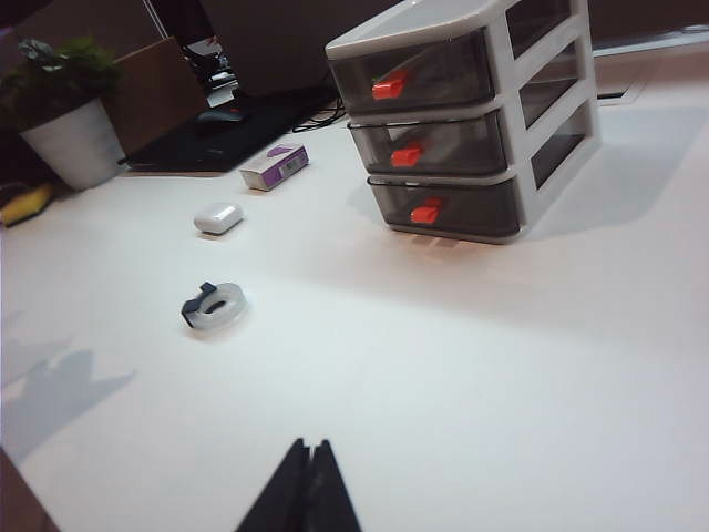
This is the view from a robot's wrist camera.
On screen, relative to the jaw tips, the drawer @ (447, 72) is higher.
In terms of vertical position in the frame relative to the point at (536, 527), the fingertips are further up.
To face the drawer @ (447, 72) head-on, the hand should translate 2.3 in right and 0.7 in up.
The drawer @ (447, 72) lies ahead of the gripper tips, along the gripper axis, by 10.7 in.
